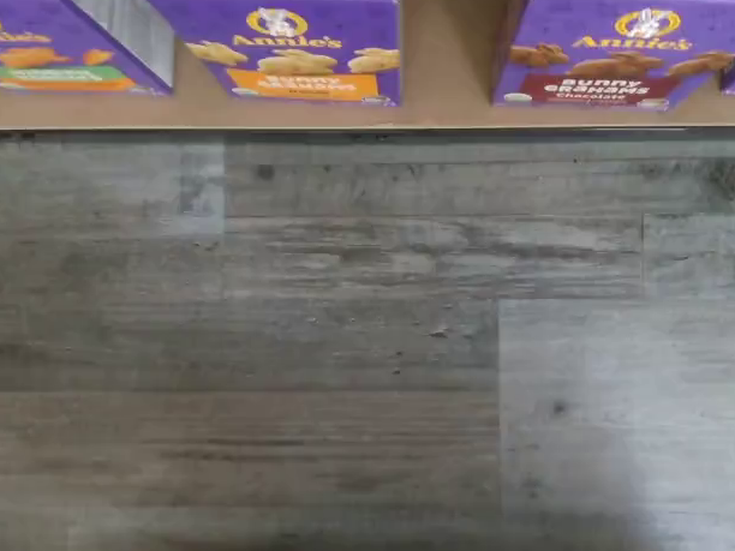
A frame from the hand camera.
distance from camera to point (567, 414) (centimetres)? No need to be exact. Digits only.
63
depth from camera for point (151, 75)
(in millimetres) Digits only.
548
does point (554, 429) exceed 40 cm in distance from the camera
Yep.
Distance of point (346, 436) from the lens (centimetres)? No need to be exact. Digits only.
64
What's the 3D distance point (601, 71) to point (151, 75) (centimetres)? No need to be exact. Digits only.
32
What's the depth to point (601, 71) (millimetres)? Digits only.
484
